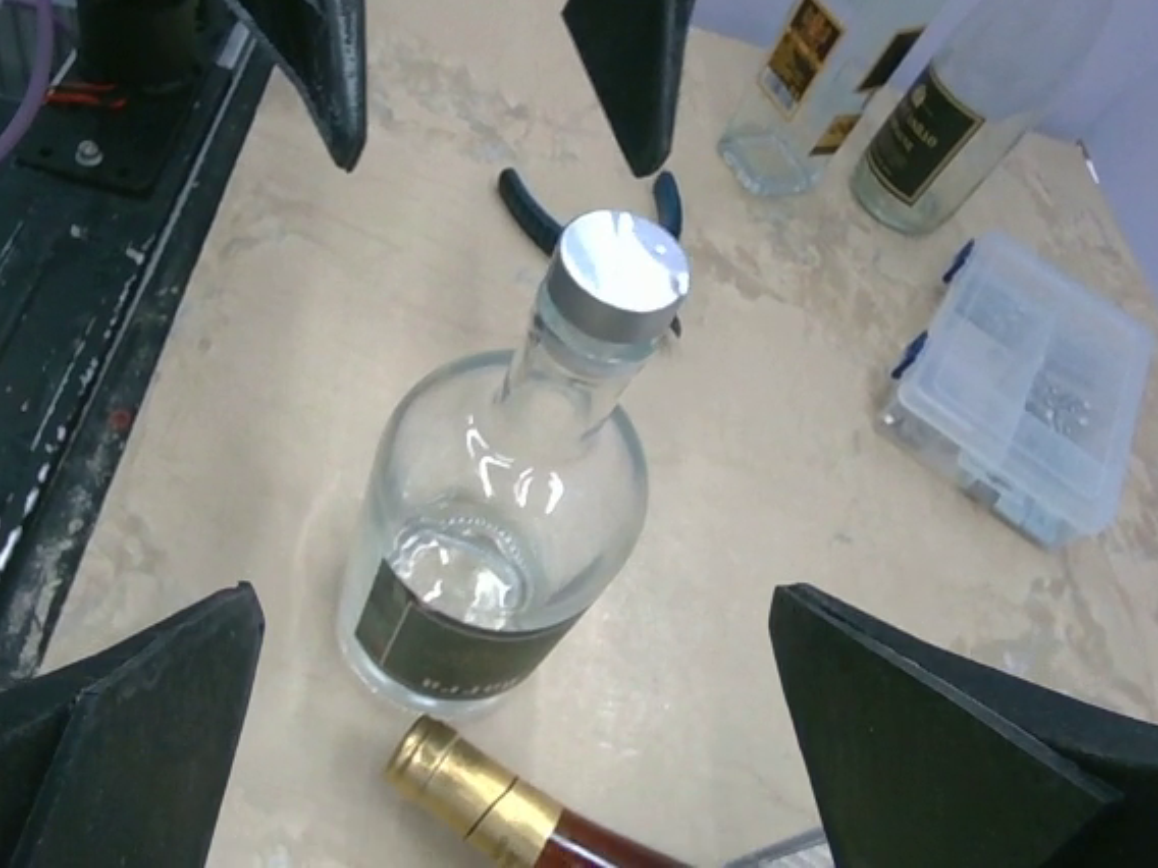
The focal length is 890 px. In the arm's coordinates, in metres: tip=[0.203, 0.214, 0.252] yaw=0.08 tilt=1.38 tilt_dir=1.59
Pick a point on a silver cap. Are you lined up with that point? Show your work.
Silver cap: at (618, 267)
Going straight down, the gripper lands at: (339, 850)
Gap right in the image ≈ 0.026 m
Gap up in the image ≈ 0.089 m
Image right, in the arm's axes = (cos(yaw), sin(yaw)) = (cos(0.08), sin(0.08)) = (0.997, 0.080)
Image up, in the arm's axes = (-sin(yaw), cos(yaw)) = (-0.080, 0.997)
Move = gap right × image right + gap up × image up = 0.026 × (0.997, 0.080) + 0.089 × (-0.080, 0.997) = (0.019, 0.091) m
Goal = tip + move = (0.203, 0.214) + (0.019, 0.091) = (0.222, 0.305) m
Distance to move = √(0.019² + 0.091²) = 0.093 m
Lined up (within 0.02 m)? 0.093 ≥ 0.02, so no
